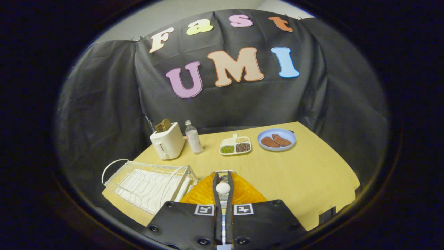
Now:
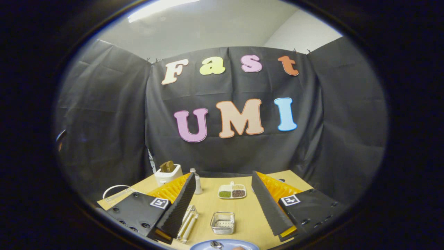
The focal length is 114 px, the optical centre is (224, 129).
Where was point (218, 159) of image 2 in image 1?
[218, 112]
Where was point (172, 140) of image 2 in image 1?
[168, 100]
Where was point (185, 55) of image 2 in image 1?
[170, 25]
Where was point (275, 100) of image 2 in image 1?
[272, 49]
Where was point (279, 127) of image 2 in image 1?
[280, 73]
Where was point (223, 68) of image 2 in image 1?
[211, 27]
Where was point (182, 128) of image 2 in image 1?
[177, 85]
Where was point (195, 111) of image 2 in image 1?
[186, 66]
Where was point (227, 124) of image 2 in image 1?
[222, 72]
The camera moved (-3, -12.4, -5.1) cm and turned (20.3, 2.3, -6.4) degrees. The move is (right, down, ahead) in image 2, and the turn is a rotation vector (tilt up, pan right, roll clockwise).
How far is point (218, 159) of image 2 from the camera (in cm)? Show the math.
In image 1: (218, 112)
Lens distortion: too large to triangulate
Depth by eye ≈ 85.4 cm
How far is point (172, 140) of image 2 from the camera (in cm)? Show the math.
In image 1: (168, 100)
Lens distortion: too large to triangulate
Depth by eye ≈ 89.9 cm
